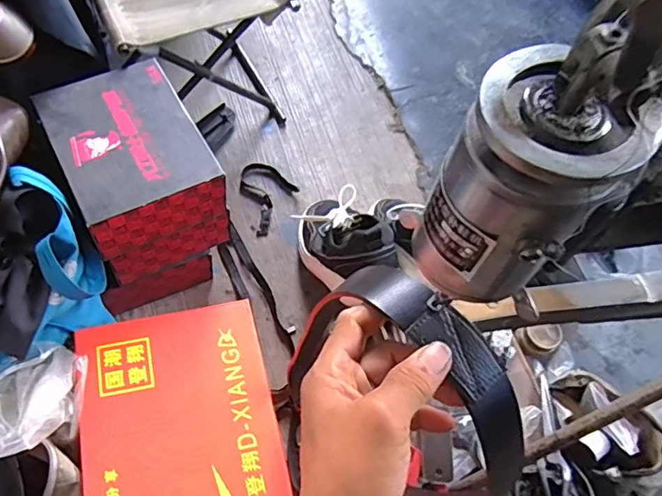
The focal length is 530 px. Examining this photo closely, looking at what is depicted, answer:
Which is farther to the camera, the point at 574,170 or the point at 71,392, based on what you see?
the point at 71,392

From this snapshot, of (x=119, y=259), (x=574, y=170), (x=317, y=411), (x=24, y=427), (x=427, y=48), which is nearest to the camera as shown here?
(x=574, y=170)

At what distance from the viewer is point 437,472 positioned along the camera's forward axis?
59.3 centimetres

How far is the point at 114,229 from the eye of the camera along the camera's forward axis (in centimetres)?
56.5

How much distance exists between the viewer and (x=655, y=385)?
48.6 centimetres

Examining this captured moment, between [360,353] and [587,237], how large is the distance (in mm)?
144

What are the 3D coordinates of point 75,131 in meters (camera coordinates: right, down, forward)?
(-0.297, -0.135, 0.597)

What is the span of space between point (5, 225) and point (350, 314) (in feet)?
1.34

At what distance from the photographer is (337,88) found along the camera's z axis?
0.98m

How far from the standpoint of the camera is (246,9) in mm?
727

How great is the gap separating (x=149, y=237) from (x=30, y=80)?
0.27 metres

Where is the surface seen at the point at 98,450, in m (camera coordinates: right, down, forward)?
(-0.246, 0.214, 0.525)

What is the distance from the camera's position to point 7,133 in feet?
1.79

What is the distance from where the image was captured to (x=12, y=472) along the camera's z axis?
517mm

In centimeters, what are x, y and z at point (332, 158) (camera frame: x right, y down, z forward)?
(-0.3, -14.7, 91.2)

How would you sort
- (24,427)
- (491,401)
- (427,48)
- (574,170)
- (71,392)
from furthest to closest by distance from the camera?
(427,48) > (71,392) > (24,427) > (491,401) > (574,170)

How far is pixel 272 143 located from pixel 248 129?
0.05 metres

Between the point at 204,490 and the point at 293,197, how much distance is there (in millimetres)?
477

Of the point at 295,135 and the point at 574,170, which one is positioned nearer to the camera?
the point at 574,170

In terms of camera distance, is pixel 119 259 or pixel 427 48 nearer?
pixel 119 259

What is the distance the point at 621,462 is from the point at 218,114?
758 millimetres

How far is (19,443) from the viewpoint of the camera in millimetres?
456

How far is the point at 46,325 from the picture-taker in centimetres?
55.6
